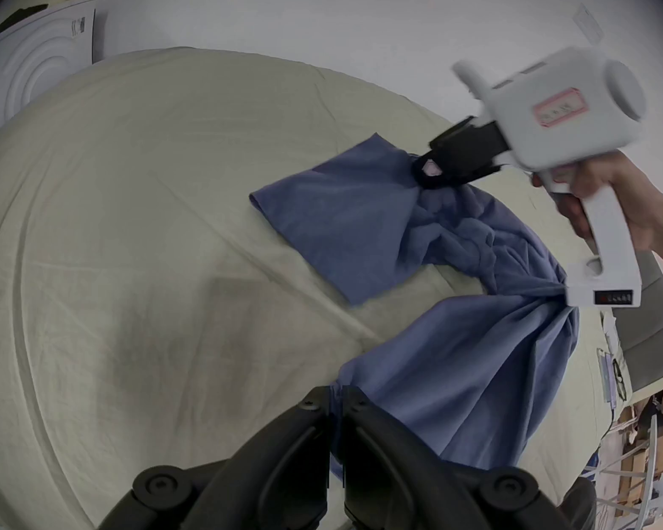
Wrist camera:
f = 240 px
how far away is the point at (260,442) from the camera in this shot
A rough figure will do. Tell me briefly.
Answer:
Depth: 6 centimetres.
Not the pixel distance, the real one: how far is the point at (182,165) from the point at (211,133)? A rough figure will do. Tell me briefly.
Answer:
Roughly 6 centimetres in a straight line.
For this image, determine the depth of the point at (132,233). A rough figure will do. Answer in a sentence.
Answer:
I'd say 13 centimetres.
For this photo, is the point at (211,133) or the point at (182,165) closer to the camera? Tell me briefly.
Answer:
The point at (182,165), by the look of it.
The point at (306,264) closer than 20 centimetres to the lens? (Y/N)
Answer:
Y
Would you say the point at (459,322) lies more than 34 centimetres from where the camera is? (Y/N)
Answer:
N
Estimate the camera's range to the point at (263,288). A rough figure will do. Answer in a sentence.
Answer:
I'd estimate 14 centimetres.
